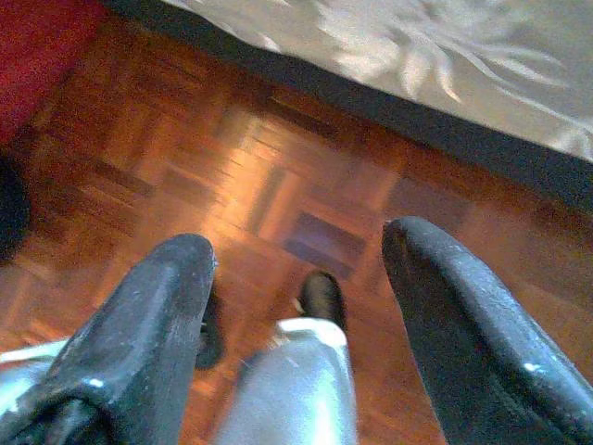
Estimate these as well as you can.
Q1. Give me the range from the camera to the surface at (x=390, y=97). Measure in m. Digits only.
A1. 0.426

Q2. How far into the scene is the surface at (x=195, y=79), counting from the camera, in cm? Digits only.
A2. 66.8

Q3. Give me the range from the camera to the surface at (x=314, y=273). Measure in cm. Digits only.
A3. 63.9

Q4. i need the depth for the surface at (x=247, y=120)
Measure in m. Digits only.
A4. 0.659

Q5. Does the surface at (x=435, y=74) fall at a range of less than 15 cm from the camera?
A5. No.

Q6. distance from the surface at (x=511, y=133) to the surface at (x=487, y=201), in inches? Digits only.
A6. 10.0

